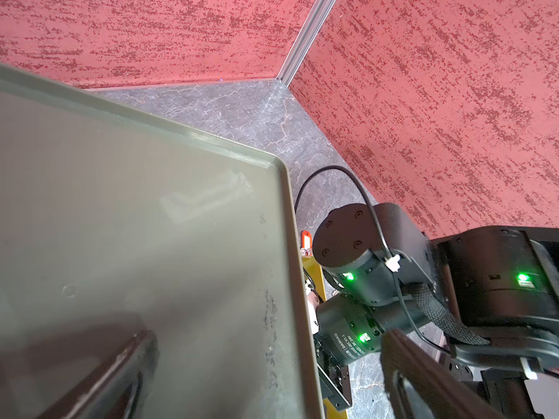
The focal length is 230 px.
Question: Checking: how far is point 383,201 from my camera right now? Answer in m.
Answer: 0.707 metres

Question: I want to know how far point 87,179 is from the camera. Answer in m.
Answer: 0.112 metres

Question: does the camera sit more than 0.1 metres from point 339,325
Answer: Yes

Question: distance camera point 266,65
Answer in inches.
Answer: 26.1 inches

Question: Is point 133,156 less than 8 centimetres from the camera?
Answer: No

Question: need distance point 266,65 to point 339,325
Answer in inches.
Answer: 26.0 inches

